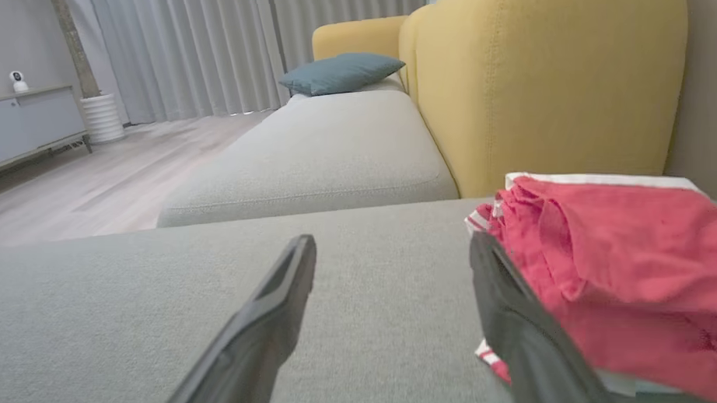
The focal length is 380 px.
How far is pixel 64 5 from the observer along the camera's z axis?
119.42 inches

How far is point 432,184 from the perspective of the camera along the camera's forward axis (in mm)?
684

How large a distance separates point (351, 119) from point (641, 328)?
950 millimetres

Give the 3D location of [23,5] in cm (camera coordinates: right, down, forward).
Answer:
(-236.1, -138.6, 281.1)

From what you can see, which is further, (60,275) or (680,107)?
(680,107)

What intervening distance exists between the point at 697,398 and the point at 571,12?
0.478 m

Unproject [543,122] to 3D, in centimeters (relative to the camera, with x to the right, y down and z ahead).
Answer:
(27.1, -11.6, 54.4)

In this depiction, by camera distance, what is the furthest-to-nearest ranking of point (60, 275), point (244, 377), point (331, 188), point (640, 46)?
point (331, 188) > point (640, 46) > point (60, 275) > point (244, 377)

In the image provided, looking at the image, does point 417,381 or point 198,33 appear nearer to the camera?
point 417,381

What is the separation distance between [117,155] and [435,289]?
3060 mm

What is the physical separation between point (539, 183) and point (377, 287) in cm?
14.9

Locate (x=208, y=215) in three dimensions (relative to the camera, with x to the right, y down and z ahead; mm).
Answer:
(-262, 26, 689)

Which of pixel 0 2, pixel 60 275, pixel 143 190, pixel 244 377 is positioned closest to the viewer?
pixel 244 377

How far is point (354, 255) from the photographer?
0.365 meters

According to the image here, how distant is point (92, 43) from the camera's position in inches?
138.21

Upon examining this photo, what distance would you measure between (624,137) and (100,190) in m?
2.273

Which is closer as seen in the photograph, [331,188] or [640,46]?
[640,46]

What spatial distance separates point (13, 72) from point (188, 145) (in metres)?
1.209

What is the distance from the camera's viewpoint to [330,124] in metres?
1.047

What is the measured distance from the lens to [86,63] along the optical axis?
125.88 inches

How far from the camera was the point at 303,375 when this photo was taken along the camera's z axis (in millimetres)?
242

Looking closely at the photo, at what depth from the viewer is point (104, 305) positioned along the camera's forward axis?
0.349 metres

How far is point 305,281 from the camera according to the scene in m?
0.097
